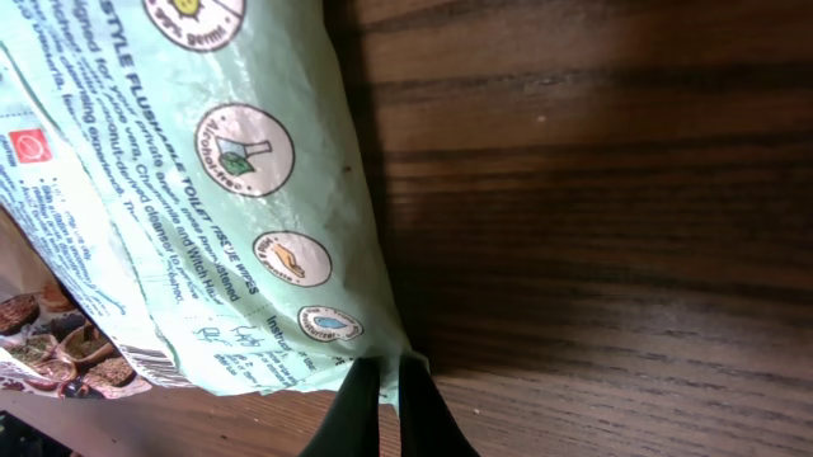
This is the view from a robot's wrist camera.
**Someone who gets it wrong says the barcode @ (150,362) is on which side of the gripper in the camera view, left or right?**
Right.

**Would nudging the camera leftward bring the barcode @ (150,362) closer to the middle of the view?**
Yes.

**If a crop mistakenly cut the mint-green packet @ (184,197) out of the photo, which half was kept, right or left?**
Right.

